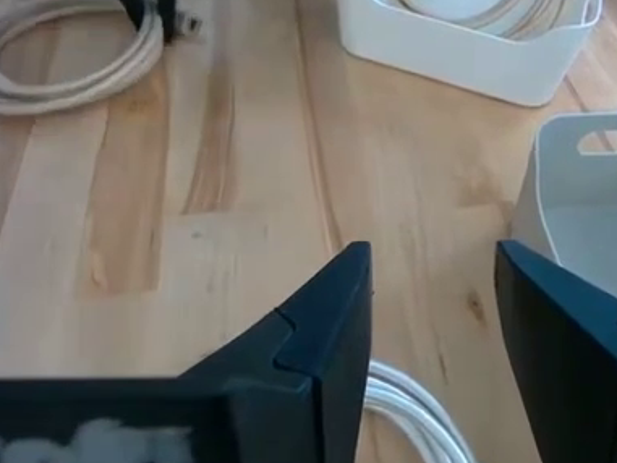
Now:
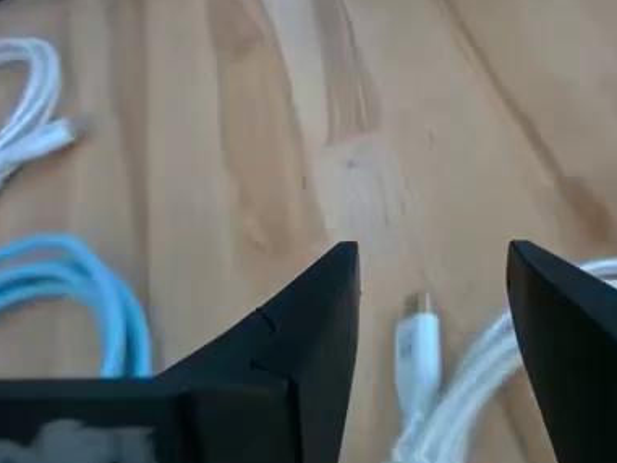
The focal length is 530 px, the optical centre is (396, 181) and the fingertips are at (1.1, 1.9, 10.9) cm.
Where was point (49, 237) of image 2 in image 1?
out of view
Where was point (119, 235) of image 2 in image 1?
out of view
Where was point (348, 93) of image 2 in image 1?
[213, 175]
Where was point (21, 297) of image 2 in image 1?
out of view
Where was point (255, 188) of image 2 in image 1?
[108, 233]
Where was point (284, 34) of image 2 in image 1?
[175, 107]
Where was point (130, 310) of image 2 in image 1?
out of view
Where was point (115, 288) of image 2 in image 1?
out of view
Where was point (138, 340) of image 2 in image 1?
out of view
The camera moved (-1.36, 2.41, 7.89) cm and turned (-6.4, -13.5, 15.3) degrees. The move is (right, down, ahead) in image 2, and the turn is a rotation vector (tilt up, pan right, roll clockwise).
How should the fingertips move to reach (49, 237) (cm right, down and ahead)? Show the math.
Same point in image 1: out of view, so can't triangulate
Estimated depth ≈ 24.7 cm
Right of the camera = (x - centre x) · depth / focal length = (49 - 396) · 24.7 / 530 = -16.2 cm
Down from the camera = (y - centre y) · depth / focal length = (237 - 181) · 24.7 / 530 = 2.6 cm
From the fingertips = (right, down, depth) - fingertips = (-16.2, 2.6, 24.7) - (1.1, 1.9, 10.9) = (-17.3, 0.7, 13.8) cm
Is that point where the fingertips would close? no
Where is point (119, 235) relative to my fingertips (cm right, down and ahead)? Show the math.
Same point in image 1: out of view, so can't triangulate
Estimated depth ≈ 26.6 cm
Right of the camera = (x - centre x) · depth / focal length = (119 - 396) · 26.6 / 530 = -13.9 cm
Down from the camera = (y - centre y) · depth / focal length = (235 - 181) · 26.6 / 530 = 2.7 cm
From the fingertips = (right, down, depth) - fingertips = (-13.9, 2.7, 26.6) - (1.1, 1.9, 10.9) = (-15.0, 0.8, 15.7) cm
Is that point where the fingertips would close? no
